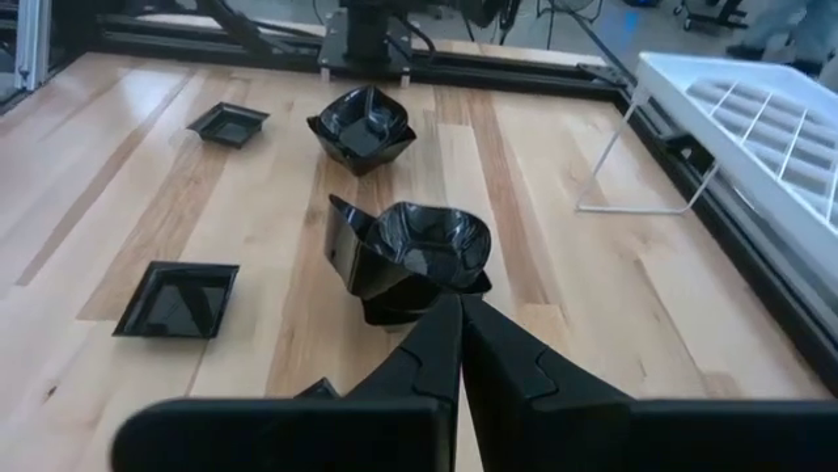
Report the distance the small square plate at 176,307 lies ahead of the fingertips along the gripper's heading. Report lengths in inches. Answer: 6.2 inches
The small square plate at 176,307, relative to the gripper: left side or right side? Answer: left
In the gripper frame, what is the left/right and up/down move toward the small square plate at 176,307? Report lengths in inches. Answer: 7.0 inches to the left, 3.5 inches down
